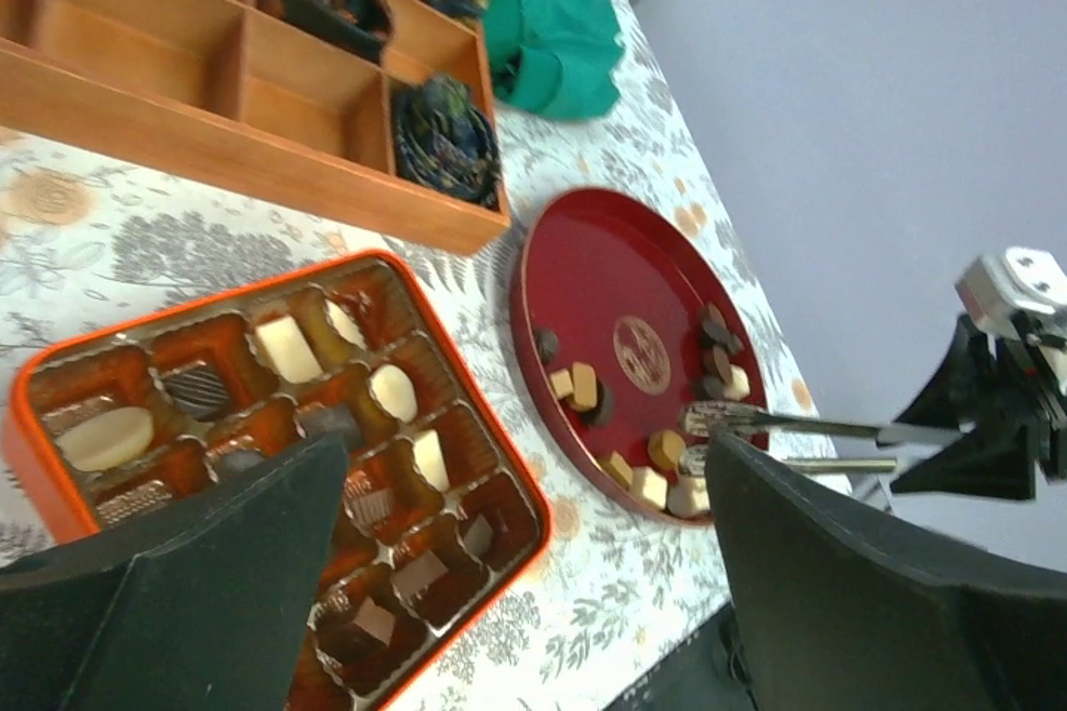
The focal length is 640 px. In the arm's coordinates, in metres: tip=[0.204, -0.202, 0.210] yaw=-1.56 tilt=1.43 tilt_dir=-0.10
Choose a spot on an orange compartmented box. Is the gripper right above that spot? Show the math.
Orange compartmented box: at (177, 396)
Going straight down, the gripper lands at: (246, 576)
Gap right in the image ≈ -0.053 m
Gap up in the image ≈ 0.064 m
Image right, in the arm's axes = (cos(yaw), sin(yaw)) = (cos(-1.56), sin(-1.56)) = (0.011, -1.000)
Image up, in the arm's axes = (-sin(yaw), cos(yaw)) = (1.000, 0.011)
Move = gap right × image right + gap up × image up = -0.053 × (0.011, -1.000) + 0.064 × (1.000, 0.011) = (0.063, 0.054) m
New position = tip + move = (0.204, -0.202) + (0.063, 0.054) = (0.267, -0.148) m
Distance to move = √(0.063² + 0.054²) = 0.083 m
Lined up (within 0.02 m)? 0.083 ≥ 0.02, so no
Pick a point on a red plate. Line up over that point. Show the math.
Red plate: at (617, 282)
Going straight down, the gripper lands at: (246, 576)
Gap right in the image ≈ 0.256 m
Gap up in the image ≈ 0.285 m
Image right, in the arm's axes = (cos(yaw), sin(yaw)) = (cos(-1.56), sin(-1.56)) = (0.011, -1.000)
Image up, in the arm's axes = (-sin(yaw), cos(yaw)) = (1.000, 0.011)
Move = gap right × image right + gap up × image up = 0.256 × (0.011, -1.000) + 0.285 × (1.000, 0.011) = (0.288, -0.253) m
New position = tip + move = (0.204, -0.202) + (0.288, -0.253) = (0.492, -0.455) m
Distance to move = √(0.288² + (-0.253)²) = 0.383 m
Lined up already (within 0.02 m)? 0.383 ≥ 0.02, so no
